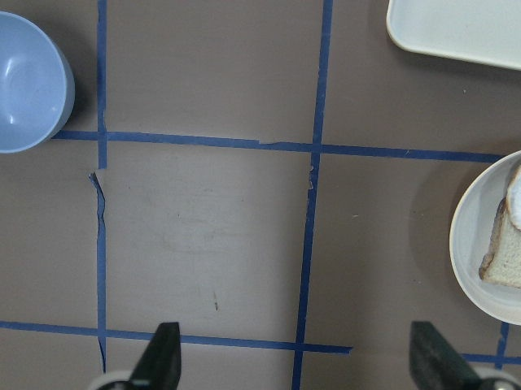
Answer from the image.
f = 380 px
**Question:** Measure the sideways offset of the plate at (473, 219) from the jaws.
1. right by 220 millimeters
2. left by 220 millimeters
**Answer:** 1

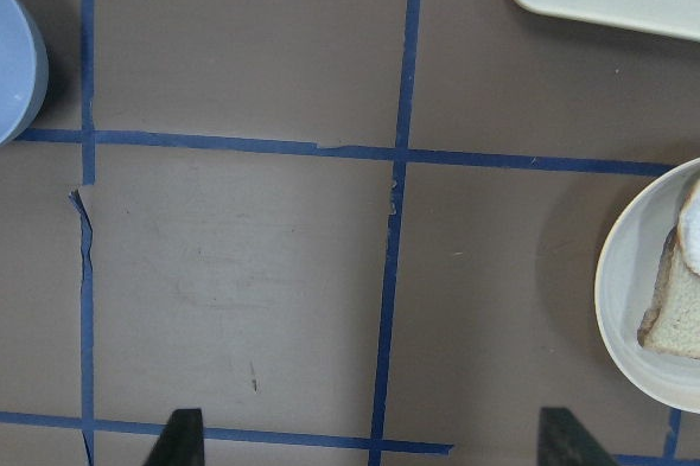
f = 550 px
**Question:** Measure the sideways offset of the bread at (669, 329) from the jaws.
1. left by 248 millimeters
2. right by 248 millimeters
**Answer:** 2

